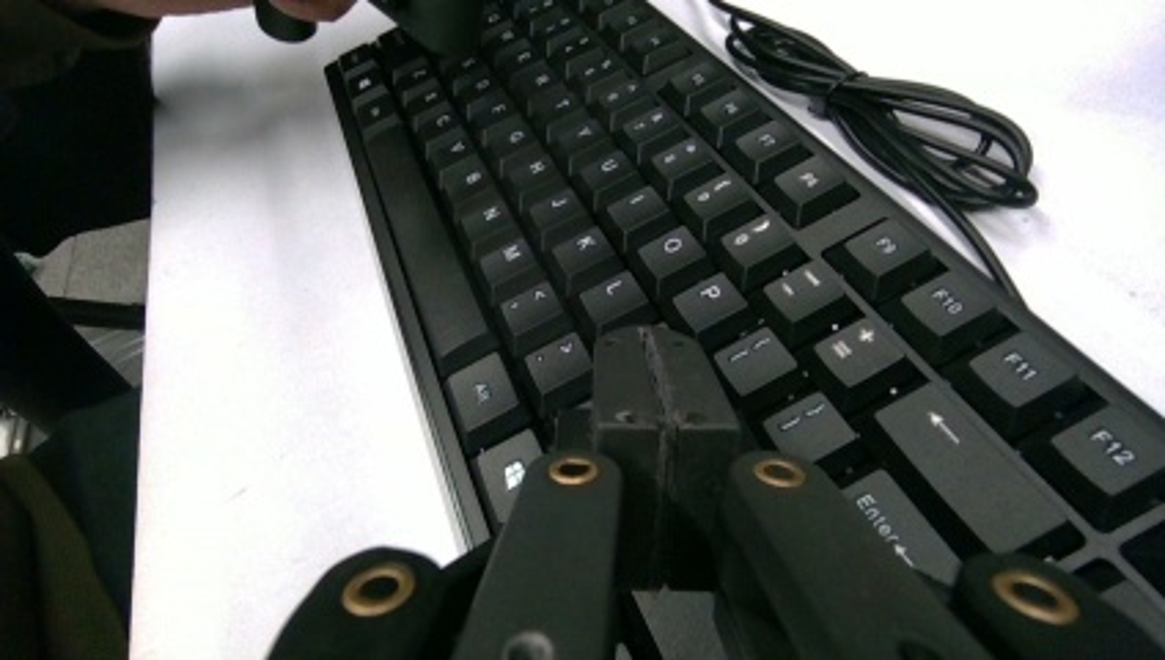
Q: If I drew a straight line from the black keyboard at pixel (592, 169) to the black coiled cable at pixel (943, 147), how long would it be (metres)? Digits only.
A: 0.101
